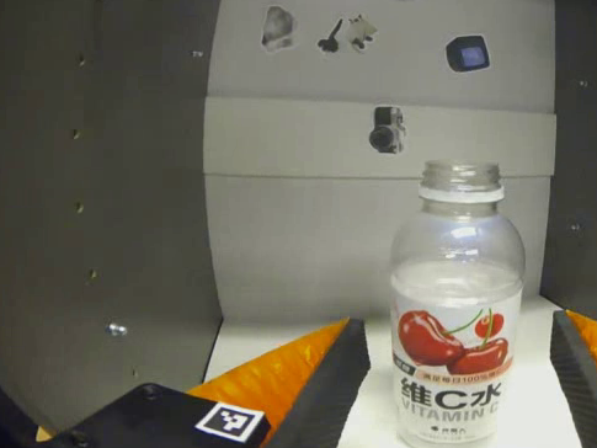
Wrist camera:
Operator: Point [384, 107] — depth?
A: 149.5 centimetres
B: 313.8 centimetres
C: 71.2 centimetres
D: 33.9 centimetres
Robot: D
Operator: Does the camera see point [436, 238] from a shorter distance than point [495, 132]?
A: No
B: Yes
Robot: B
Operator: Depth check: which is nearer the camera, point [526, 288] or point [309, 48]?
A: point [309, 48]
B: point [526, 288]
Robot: A
